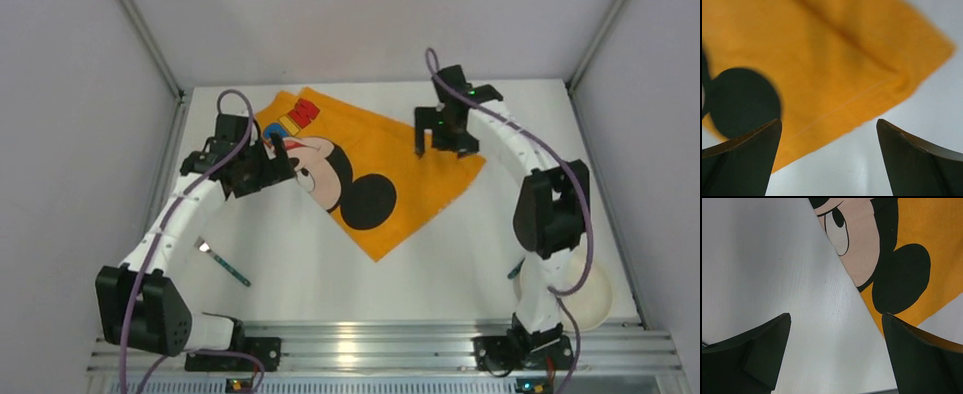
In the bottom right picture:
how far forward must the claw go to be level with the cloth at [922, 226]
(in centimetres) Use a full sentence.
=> The remaining forward travel before the fingers are even with the cloth at [922, 226] is 23.8 centimetres.
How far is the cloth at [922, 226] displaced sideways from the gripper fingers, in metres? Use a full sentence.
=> The side-to-side move that centers the gripper on the cloth at [922, 226] is 0.177 metres right.
